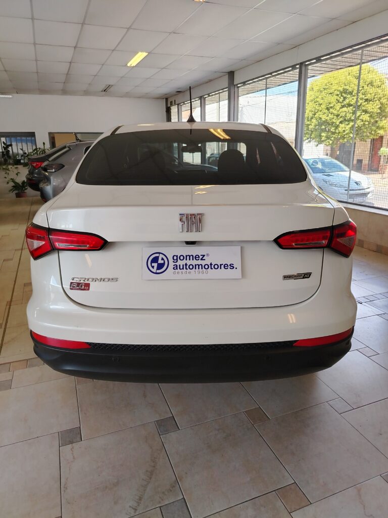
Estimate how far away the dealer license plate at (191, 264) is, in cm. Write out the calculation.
Opposite edges: (141, 263), (241, 262)
True size: about 40.2 cm
Size in pixels = sqrt((241 - 141)^2 + (263 - 262)^2) = 100 px
Focal length: about 360 px
Distance from the camera = focal length * true size / size in pixels = 360 * 40.2 / 100 = 144.7 cm
